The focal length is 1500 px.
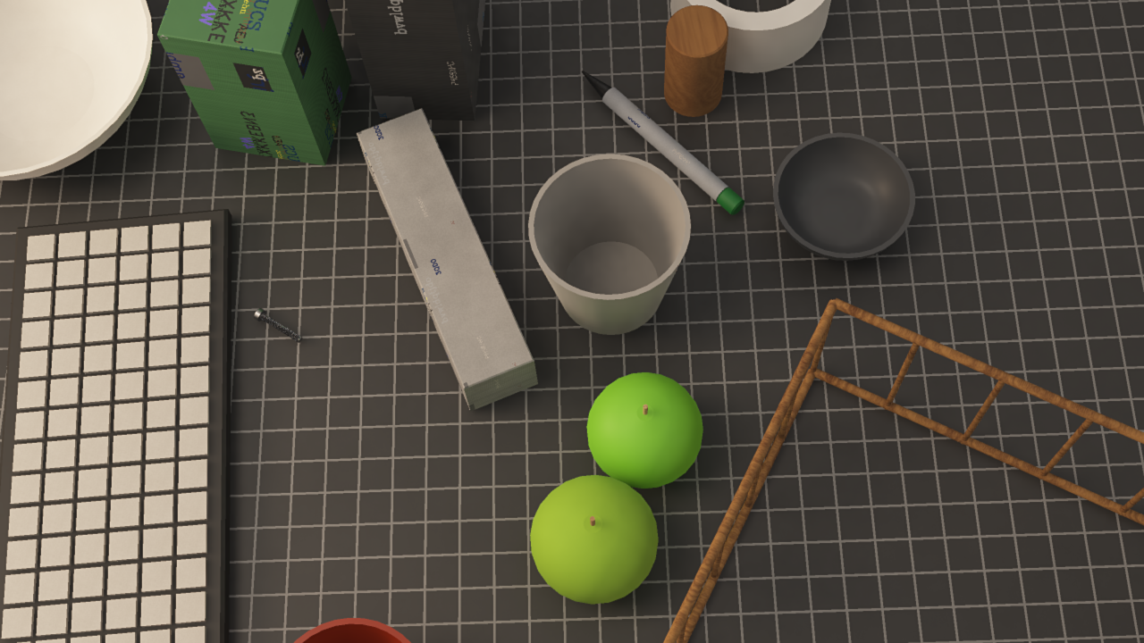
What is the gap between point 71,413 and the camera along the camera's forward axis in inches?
34.00

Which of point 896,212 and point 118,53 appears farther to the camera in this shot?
point 118,53

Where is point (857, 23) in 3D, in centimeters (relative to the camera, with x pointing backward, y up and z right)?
(-96.6, 19.2, 18.4)

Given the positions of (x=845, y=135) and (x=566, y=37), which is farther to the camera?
(x=566, y=37)

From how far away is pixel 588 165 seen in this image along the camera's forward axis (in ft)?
2.77

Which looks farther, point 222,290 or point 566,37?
point 566,37

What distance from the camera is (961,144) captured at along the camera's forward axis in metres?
0.93

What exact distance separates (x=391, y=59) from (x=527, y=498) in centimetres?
27.1

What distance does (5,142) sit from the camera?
0.95 meters

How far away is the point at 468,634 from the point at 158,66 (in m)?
0.43

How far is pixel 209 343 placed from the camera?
880 millimetres

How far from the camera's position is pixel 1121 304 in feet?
2.90

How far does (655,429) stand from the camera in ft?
2.64

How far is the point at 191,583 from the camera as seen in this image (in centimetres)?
82.2

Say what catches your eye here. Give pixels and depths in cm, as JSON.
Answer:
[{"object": "cylinder", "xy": [694, 60], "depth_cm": 88.3}, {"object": "cup", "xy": [609, 239], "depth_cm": 90.6}]

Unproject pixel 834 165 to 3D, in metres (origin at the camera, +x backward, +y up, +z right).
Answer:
(-0.916, 0.095, 0.160)

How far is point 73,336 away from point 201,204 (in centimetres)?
11.4

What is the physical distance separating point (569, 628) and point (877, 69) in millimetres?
404
